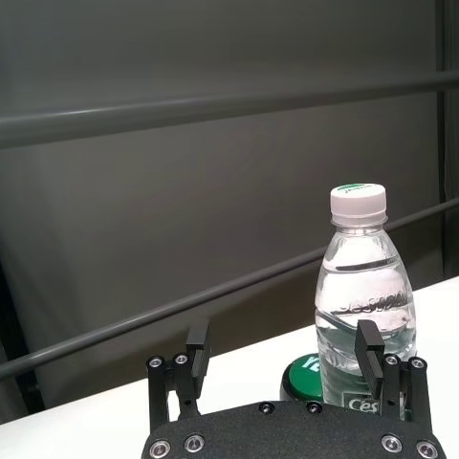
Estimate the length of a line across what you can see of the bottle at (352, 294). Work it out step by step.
True span ≈ 5.5 cm
Edge pixels: (315, 299), (412, 288)
Span in the image = √((412 − 315)² + (299 − 288)²) = 98 px
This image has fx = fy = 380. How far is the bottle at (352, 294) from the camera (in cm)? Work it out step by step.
Depth = focal length × true span ÷ span in the image = 380 × 5.5 ÷ 98 = 21.3 cm
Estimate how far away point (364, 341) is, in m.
0.151
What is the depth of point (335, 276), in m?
0.206
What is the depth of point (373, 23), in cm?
102.9
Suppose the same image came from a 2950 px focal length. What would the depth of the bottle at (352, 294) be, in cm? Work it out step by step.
Depth = focal length × true span ÷ span in the image = 2950 × 5.5 ÷ 98 = 165.6 cm
